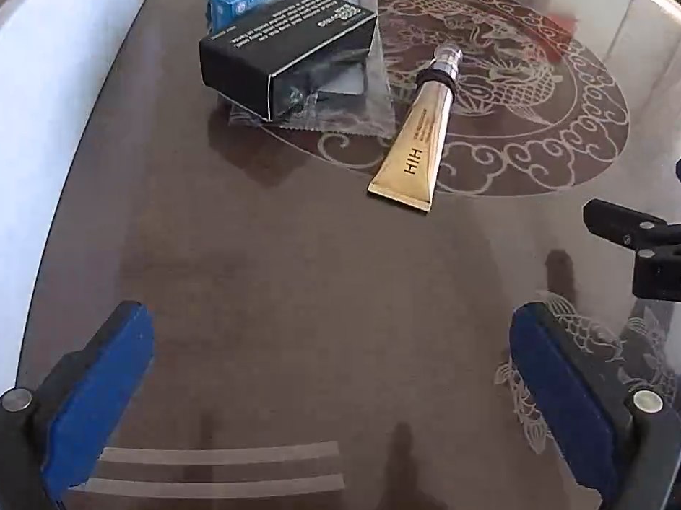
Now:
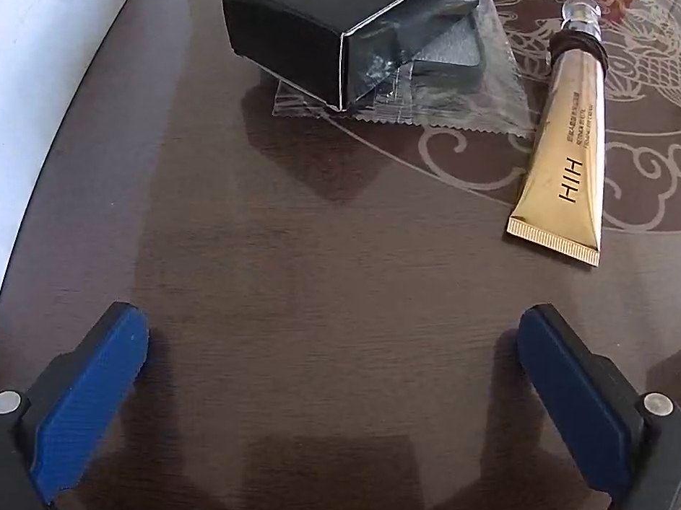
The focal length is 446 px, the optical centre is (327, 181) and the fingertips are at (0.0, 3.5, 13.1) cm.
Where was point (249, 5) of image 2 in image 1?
[215, 55]
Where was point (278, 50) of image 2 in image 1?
[231, 84]
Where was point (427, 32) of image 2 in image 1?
[330, 73]
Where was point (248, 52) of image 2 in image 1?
[214, 84]
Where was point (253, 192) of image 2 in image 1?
[212, 182]
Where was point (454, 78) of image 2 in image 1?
[345, 102]
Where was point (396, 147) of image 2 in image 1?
[304, 144]
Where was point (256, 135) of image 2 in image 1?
[215, 140]
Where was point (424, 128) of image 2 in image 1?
[323, 132]
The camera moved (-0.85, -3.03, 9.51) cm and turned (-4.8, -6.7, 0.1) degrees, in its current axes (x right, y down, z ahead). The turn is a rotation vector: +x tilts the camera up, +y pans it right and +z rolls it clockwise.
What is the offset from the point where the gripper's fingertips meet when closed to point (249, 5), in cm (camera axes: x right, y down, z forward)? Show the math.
In image 1: (215, 55)
Lens distortion: too large to triangulate
Depth: about 13.9 cm
Right of the camera: about -2.6 cm
Down from the camera: about -5.9 cm
Offset = (right, down, depth) - fingertips = (-2.6, -5.9, 13.9) - (0.0, 3.5, 13.1) = (-2.6, -9.4, 0.8) cm
Would closing now pinch that exact spot? no
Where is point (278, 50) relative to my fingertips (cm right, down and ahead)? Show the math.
In image 1: (231, 84)
Lens distortion: small
Corrected for the turn = (231, 84) rotated by (4.8, 6.7, -0.1) degrees = (283, 46)
Parallax in x = 283 - 278 = 5 px, too small to triangulate
Depth: about 14.5 cm
Right of the camera: about -1.7 cm
Down from the camera: about -4.4 cm
Offset = (right, down, depth) - fingertips = (-1.7, -4.4, 14.5) - (0.0, 3.5, 13.1) = (-1.7, -7.9, 1.4) cm
Would closing now pinch that exact spot? no
